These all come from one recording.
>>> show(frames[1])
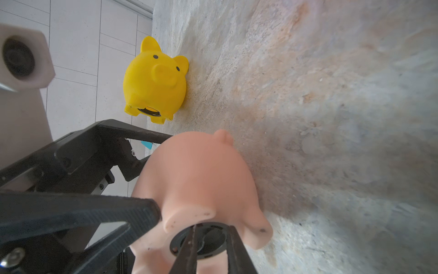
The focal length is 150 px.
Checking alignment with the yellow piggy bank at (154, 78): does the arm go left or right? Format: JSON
{"estimate": "left"}
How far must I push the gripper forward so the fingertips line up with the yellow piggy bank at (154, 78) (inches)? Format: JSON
{"estimate_in": 7.4}
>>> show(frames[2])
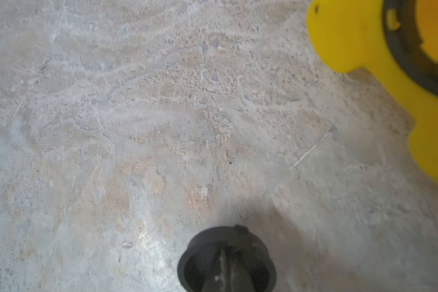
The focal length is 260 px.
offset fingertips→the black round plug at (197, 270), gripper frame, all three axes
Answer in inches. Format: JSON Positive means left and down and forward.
{"left_in": 0.5, "down_in": 0.1, "forward_in": -0.1}
